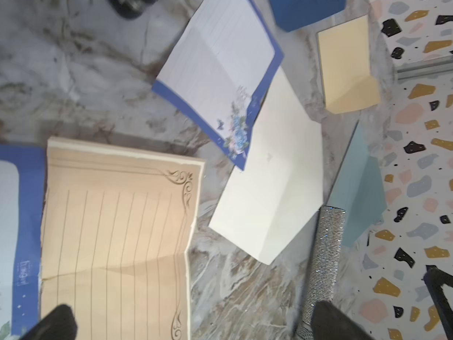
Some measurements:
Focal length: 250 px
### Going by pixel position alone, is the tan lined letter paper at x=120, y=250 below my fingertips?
no

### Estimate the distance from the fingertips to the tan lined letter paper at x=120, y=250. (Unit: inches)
5 inches

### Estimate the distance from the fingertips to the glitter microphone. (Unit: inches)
15 inches

